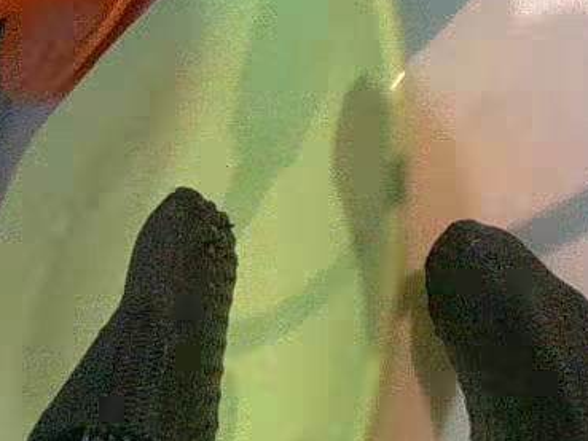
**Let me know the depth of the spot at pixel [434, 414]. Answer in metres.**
0.106 m

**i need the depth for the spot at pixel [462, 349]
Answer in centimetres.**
9.3 cm

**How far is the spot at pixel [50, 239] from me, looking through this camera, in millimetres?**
246 mm

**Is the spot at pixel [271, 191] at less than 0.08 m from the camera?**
No

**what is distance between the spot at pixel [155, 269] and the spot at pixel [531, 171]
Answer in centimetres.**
6.6 cm

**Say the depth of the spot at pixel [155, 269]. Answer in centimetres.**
8.2 cm

